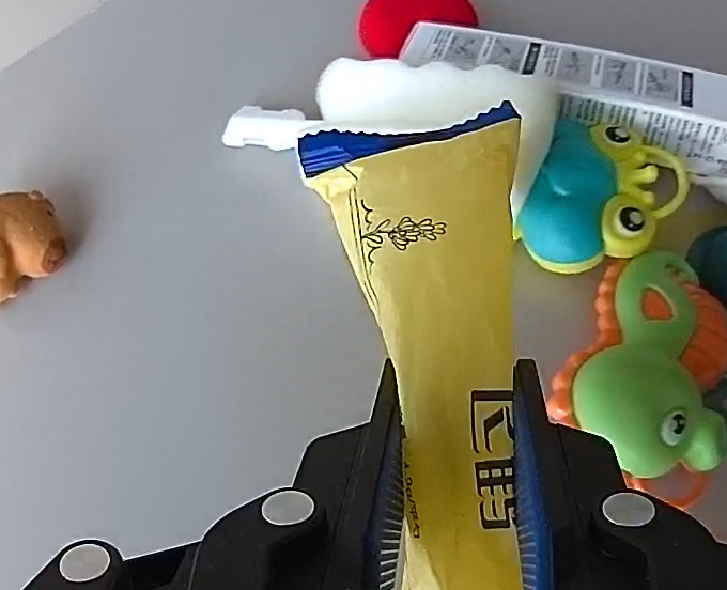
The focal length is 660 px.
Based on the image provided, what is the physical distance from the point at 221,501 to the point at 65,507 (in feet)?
0.171

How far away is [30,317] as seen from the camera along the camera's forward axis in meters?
0.215

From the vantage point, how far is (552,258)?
0.194 meters

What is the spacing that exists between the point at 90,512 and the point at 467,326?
5.48 inches

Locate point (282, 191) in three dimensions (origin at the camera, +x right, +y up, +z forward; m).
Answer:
(-0.029, 0.036, 0.232)

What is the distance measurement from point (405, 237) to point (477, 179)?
1.8 cm

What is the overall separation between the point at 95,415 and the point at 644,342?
0.167 meters

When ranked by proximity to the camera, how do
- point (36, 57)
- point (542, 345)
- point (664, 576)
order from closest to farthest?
point (664, 576) → point (542, 345) → point (36, 57)

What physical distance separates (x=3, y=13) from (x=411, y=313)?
0.884 ft

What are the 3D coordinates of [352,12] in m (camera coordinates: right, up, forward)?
(-0.008, 0.126, 0.278)

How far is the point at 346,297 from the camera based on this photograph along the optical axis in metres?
0.210

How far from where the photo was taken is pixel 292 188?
233 mm

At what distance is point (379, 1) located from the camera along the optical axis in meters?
0.245

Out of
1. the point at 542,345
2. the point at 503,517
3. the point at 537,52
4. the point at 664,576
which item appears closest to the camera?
the point at 664,576

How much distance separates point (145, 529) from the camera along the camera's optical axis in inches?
7.07

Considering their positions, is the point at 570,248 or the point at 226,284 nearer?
the point at 570,248

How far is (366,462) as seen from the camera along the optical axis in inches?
3.71

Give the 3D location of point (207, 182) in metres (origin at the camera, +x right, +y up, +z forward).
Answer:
(-0.058, 0.040, 0.237)

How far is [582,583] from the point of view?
0.070 metres

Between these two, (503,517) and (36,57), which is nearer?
(503,517)

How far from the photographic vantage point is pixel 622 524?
0.241 feet

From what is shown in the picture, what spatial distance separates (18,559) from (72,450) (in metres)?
0.041

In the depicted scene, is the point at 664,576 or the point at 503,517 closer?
the point at 664,576
